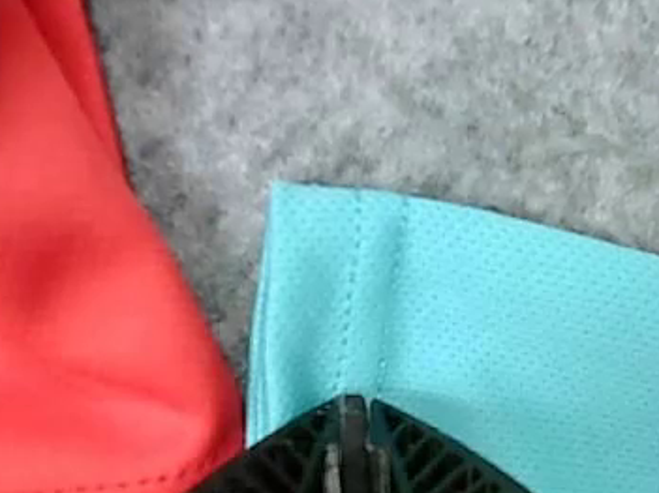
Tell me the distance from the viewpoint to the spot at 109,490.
about 109 mm
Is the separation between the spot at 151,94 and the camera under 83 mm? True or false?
false
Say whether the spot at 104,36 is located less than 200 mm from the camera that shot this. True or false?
true
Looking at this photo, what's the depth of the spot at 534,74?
about 124 mm
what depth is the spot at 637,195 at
about 126 mm
